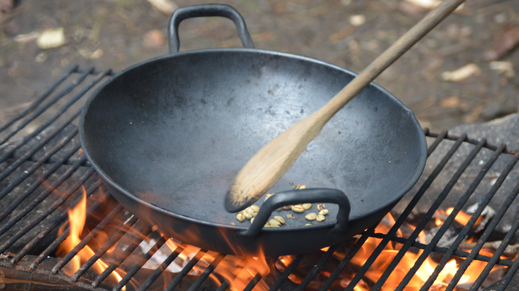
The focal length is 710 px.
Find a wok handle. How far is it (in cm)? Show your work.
Location: (301, 198)
Endpoints: (239, 233), (348, 200)
Size in the image = √((348 − 239)² + (233 − 200)²) = 114 px
True size ≈ 9.8 cm
Depth = focal length × true size / size in the image = 710 × 9.8 / 114 = 61.0 cm
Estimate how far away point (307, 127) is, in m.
0.741
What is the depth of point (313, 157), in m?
0.860
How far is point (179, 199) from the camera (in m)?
0.788
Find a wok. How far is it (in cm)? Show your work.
Location: (225, 124)
Endpoints: (82, 121), (422, 167)
Size in the image = √((422 − 82)² + (167 − 121)²) = 343 px
True size ≈ 40.2 cm
Depth = focal length × true size / size in the image = 710 × 40.2 / 343 = 83.2 cm
